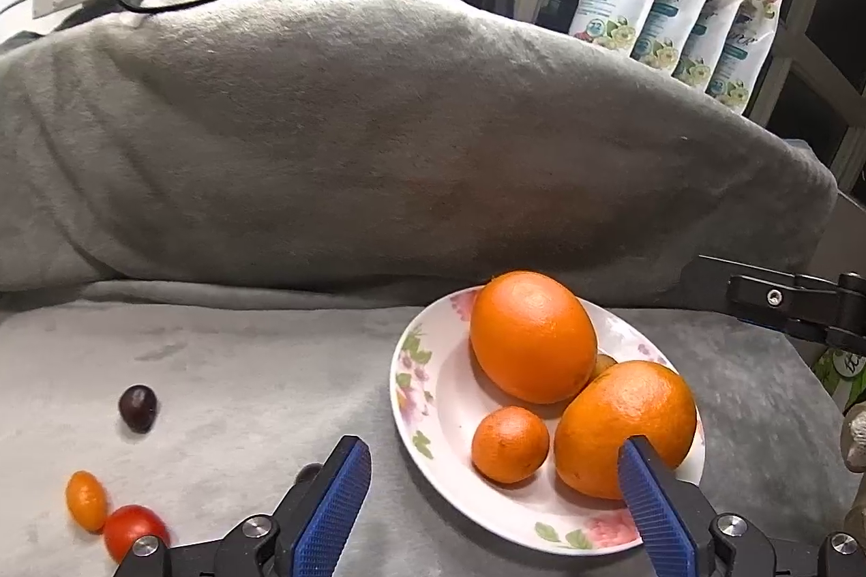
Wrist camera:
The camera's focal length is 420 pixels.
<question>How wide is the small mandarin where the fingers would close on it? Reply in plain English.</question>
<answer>roughly 34 mm</answer>
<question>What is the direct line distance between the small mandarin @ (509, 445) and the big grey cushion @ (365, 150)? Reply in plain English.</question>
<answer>My estimate is 165 mm.</answer>
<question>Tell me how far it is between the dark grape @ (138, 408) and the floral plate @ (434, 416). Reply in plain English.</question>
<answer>I'd say 158 mm.</answer>
